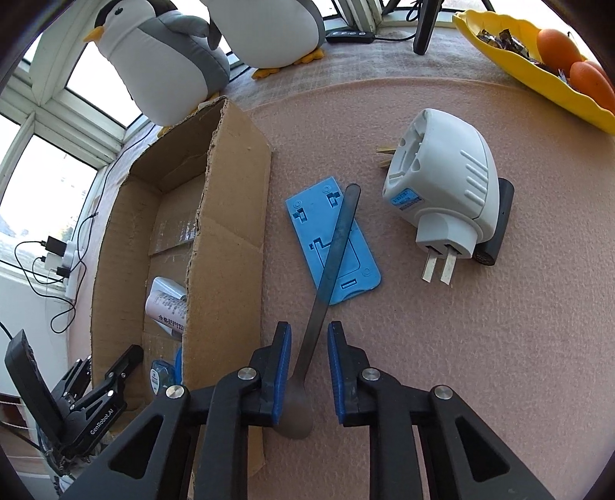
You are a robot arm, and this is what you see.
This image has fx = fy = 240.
(1) Let me know the depth of the point at (198,150).
A. 0.184 m
B. 0.296 m
Solution: A
(2) which one closer to camera, the point at (155,145) or the point at (140,323)?
A. the point at (140,323)
B. the point at (155,145)
Solution: B
(3) What's the depth to the point at (509,232)?
A. 0.065 m
B. 0.103 m
C. 0.026 m
D. 0.041 m
Solution: B
(4) Quick one: depth of the point at (373,275)?
A. 0.127 m
B. 0.245 m
C. 0.066 m
Solution: A
(5) Can you estimate how far the point at (509,232) is from the point at (140,323)?
A. 0.323 m
B. 0.488 m
Solution: A
(6) Quick one: depth of the point at (512,248)?
A. 0.100 m
B. 0.148 m
Solution: A
